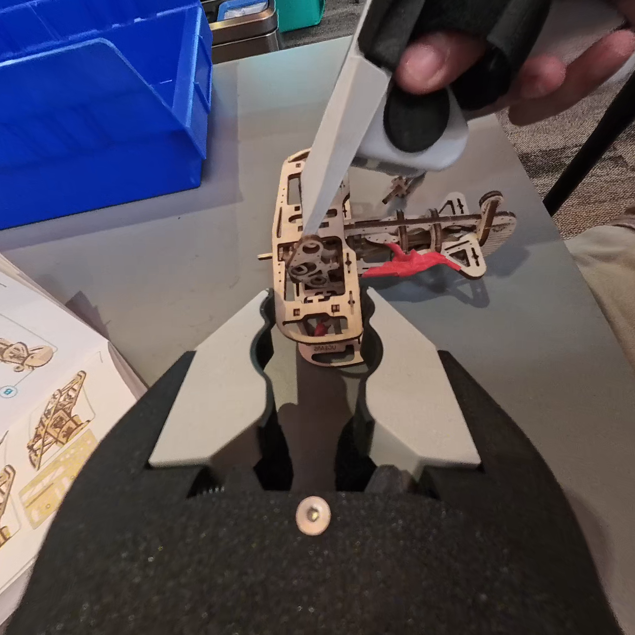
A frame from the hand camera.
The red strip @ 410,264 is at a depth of 14.9 centimeters.
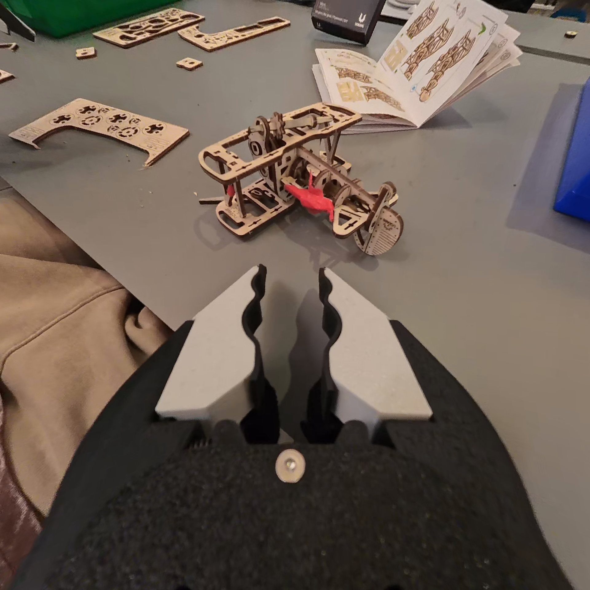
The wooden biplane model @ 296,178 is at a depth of 18.0 centimeters.
